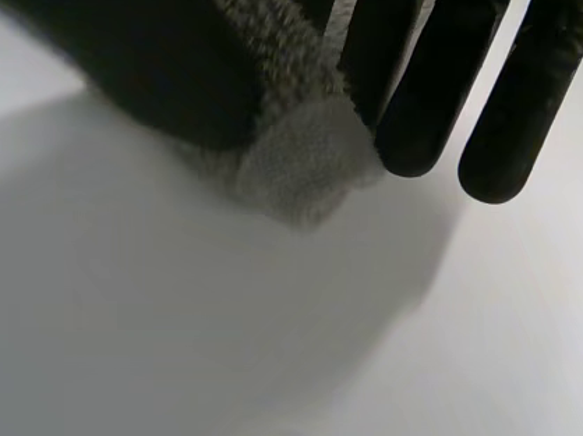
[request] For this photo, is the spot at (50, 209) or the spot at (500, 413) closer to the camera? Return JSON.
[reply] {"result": "spot at (50, 209)"}
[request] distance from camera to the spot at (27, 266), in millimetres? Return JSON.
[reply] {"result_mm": 144}
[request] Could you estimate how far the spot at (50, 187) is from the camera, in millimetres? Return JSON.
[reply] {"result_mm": 155}
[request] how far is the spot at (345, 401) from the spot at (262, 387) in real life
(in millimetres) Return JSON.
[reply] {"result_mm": 28}
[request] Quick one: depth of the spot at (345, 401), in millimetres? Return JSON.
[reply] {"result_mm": 172}
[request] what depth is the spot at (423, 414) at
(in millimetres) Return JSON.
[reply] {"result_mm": 184}
